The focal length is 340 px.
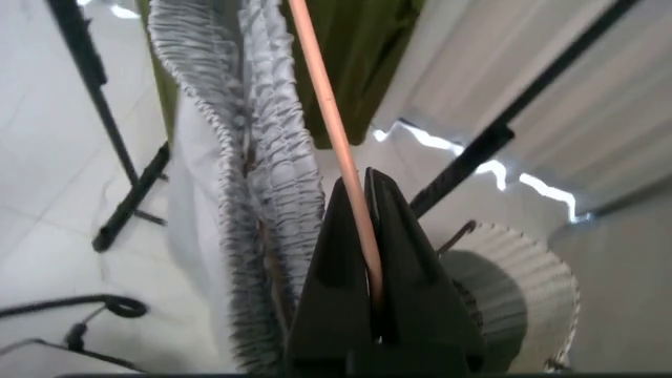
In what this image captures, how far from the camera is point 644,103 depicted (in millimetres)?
1124

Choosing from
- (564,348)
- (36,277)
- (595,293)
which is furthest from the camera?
(595,293)

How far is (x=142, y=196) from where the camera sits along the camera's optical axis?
1.058 metres

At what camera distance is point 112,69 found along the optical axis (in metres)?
1.282

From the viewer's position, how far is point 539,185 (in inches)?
62.77

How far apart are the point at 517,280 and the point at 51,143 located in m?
1.481

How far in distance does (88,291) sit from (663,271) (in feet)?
5.635

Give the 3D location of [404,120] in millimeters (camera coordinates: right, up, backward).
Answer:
(308, 297, -1475)

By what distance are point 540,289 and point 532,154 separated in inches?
30.05

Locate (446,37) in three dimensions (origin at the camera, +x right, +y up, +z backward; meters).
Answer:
(0.364, 0.488, -1.088)

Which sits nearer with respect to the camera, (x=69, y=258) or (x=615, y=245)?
(x=69, y=258)

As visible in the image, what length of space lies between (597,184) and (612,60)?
670 mm

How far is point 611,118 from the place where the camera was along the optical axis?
47.17 inches

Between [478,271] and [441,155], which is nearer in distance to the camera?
[478,271]

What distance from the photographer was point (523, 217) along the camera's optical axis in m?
1.496

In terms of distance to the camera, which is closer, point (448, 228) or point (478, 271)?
point (478, 271)

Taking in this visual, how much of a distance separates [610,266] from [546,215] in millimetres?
366

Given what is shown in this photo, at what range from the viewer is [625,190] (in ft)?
4.655

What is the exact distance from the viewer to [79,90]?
1.202 meters

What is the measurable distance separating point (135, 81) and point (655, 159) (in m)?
2.014

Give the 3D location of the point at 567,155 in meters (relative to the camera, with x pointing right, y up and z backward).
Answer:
(0.973, 0.136, -1.400)

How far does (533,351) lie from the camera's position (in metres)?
0.803

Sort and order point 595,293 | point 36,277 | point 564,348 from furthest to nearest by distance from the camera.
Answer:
1. point 595,293
2. point 36,277
3. point 564,348
